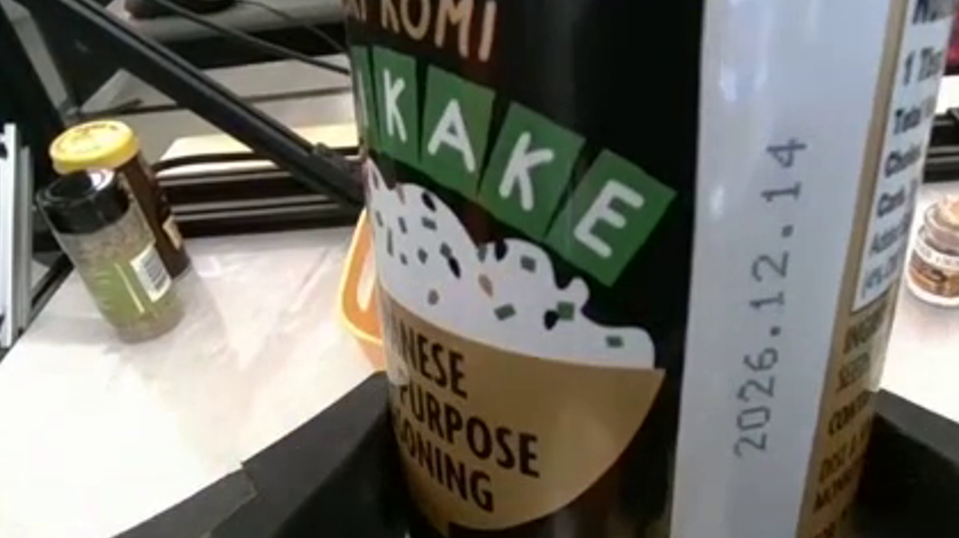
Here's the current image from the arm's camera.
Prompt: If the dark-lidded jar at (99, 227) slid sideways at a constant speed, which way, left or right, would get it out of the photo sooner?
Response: left

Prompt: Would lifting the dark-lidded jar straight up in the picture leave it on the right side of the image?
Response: no

